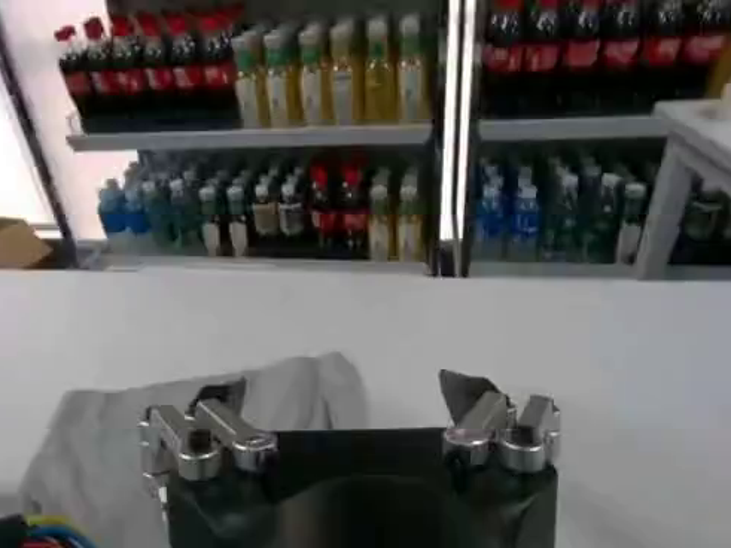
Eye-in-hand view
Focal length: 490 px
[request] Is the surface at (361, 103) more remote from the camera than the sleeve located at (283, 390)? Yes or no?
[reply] yes
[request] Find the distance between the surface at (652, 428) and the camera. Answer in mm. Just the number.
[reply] 265
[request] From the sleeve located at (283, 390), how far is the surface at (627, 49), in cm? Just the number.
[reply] 100.4
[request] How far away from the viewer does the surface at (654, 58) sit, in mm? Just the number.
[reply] 977
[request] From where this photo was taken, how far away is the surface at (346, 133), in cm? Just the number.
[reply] 107.5
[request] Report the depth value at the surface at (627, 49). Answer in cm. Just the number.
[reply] 97.3
